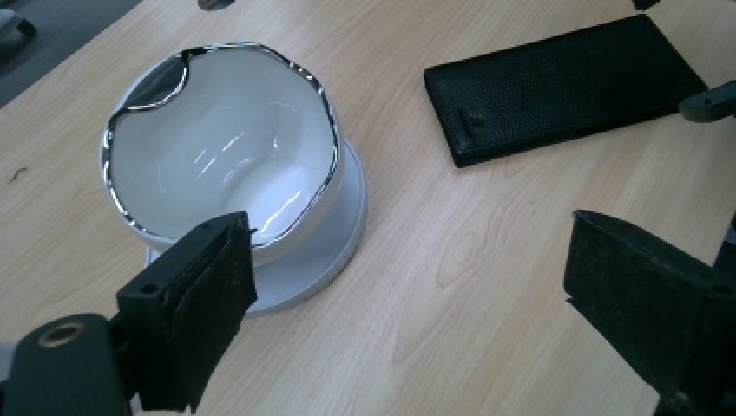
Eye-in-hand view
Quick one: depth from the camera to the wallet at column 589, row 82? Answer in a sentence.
Measured from the camera, the wallet at column 589, row 82 is 29 cm away.
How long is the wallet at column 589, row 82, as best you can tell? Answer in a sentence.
In the real world, the longest dimension of the wallet at column 589, row 82 is about 19 cm.
